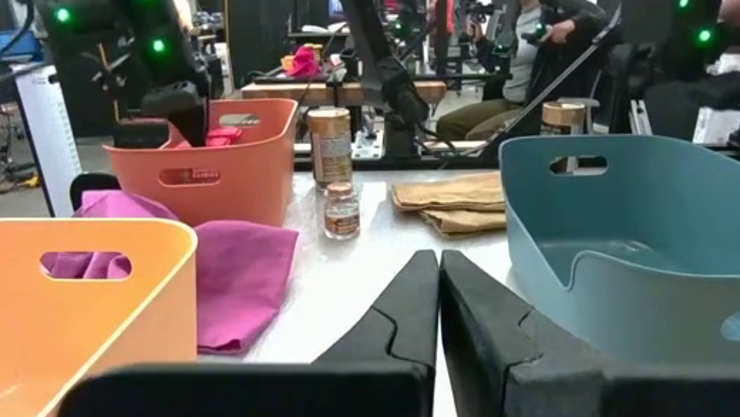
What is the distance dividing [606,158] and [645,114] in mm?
315

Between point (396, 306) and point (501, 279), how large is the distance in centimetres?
39.1

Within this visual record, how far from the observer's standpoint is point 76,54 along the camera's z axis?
0.506 m

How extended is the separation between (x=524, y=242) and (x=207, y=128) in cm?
40.9

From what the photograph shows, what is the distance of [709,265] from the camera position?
0.384 meters

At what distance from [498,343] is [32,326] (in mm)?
360

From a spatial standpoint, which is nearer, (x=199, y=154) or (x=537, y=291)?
(x=537, y=291)

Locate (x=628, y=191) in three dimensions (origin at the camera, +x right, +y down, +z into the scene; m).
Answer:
(0.271, -0.018, 0.465)

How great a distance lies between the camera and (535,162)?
1.503ft

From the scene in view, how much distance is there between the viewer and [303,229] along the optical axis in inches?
22.25

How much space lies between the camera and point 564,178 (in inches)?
18.29

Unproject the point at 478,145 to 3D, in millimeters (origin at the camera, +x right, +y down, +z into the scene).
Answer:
(191, -109, 793)

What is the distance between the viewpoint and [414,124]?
0.727 meters

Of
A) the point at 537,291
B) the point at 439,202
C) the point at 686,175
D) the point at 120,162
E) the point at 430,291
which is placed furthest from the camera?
the point at 439,202

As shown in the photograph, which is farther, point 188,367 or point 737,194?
point 737,194

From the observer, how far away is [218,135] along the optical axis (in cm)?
66.6

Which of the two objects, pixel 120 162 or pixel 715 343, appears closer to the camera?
pixel 715 343

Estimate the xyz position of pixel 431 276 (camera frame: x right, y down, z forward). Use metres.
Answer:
(0.012, 0.013, 0.089)

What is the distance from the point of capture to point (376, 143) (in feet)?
2.748

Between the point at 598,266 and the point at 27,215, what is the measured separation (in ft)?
11.456

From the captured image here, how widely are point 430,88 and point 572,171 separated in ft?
4.100

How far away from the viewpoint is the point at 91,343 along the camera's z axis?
325 mm

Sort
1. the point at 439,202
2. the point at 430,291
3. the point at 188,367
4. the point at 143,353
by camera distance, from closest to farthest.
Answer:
the point at 188,367 < the point at 430,291 < the point at 143,353 < the point at 439,202
